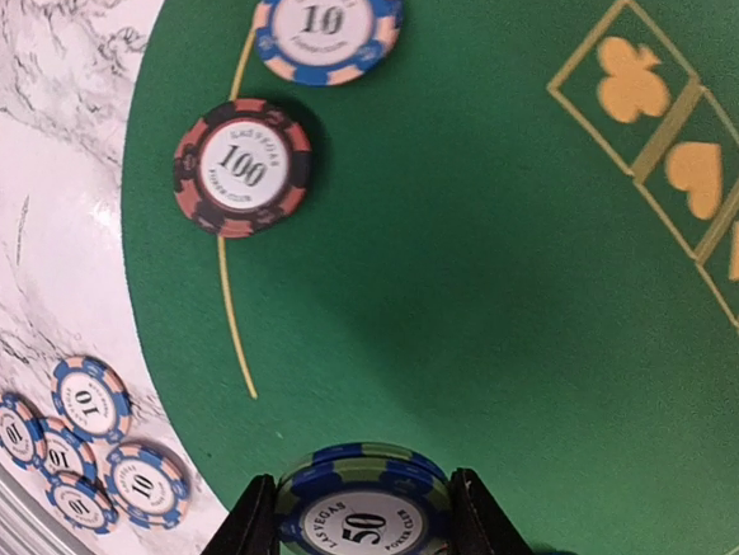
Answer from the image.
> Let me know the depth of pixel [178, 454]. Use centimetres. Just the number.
15.3
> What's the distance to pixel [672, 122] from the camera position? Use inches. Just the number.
5.1
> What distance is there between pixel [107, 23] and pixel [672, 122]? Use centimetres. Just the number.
21.1
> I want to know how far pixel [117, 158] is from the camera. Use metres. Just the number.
0.131
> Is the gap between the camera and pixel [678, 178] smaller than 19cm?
yes
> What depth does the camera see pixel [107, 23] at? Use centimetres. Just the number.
12.1
